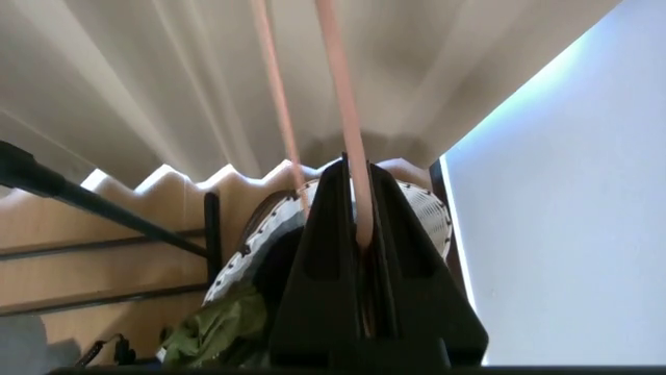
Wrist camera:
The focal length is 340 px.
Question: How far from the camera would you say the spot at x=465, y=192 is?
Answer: 0.976m

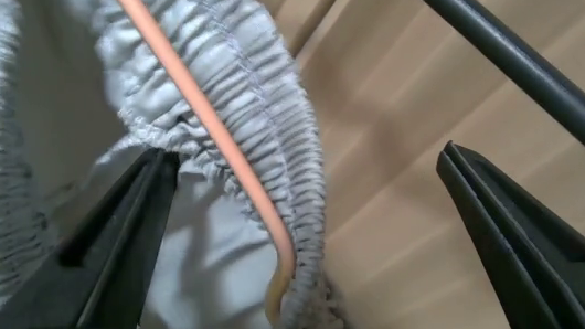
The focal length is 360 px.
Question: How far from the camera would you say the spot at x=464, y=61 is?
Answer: 0.508m

